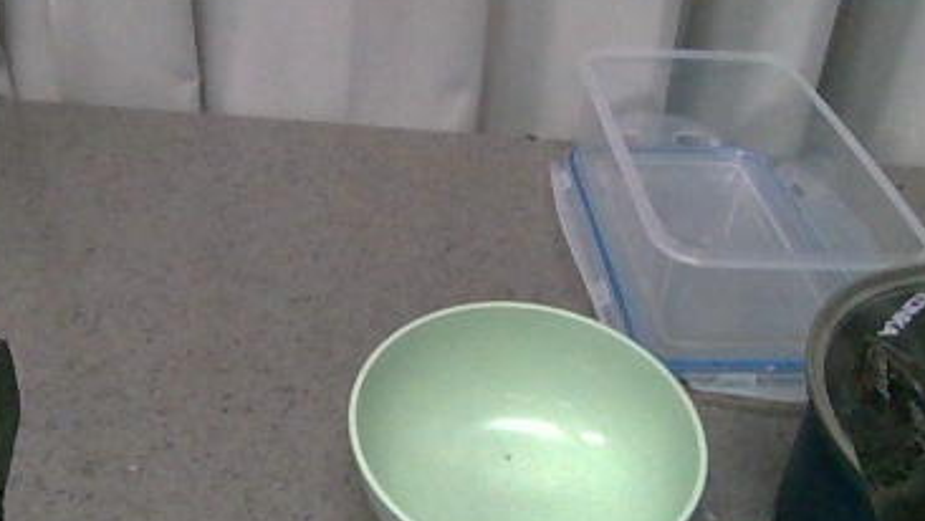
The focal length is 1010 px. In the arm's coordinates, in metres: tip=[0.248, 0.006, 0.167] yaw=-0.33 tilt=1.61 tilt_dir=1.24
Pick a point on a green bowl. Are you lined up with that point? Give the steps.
Green bowl: pixel (529, 448)
Going straight down, the gripper lands: below the picture
Offset right in the picture ≈ 0.073 m
Offset up in the picture ≈ 0.244 m
Picture right, in the arm's axes = (cos(yaw), sin(yaw)) = (cos(-0.33), sin(-0.33)) = (0.946, -0.324)
Picture up, in the arm's axes = (-sin(yaw), cos(yaw)) = (0.324, 0.946)
Move = offset right × picture right + offset up × picture up = 0.073 × (0.946, -0.324) + 0.244 × (0.324, 0.946) = (0.148, 0.207) m
Goal = tip + move = (0.248, 0.006) + (0.148, 0.207) = (0.396, 0.213) m
Length of the move = √(0.148² + 0.207²) = 0.254 m
Lined up (within 0.02 m)? 0.254 ≥ 0.02, so no
